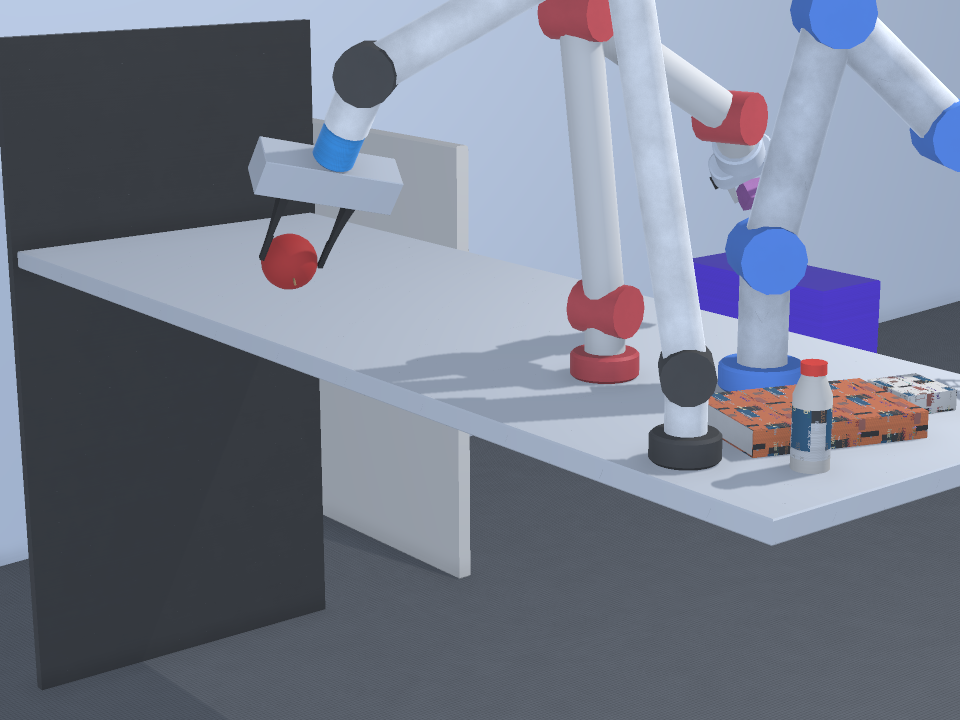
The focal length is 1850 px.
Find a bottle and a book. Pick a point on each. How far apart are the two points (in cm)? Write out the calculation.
Bottle: pixel (811, 419), depth ~ 207.4 cm
Book: pixel (852, 417), depth ~ 218.8 cm
Gap in the image plane ~ 6.9 cm
Depth gap = 218.8 - 207.4 = 11.4 cm
Total distance = sqrt(gap in the image plane**2 + depth gap**2) = sqrt(6.9**2 + 11.4**2) = 13.3 cm
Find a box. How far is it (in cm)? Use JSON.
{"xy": [920, 391], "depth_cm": 231.8}
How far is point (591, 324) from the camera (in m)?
2.459
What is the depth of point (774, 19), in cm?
573.7
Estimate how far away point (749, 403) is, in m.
2.248
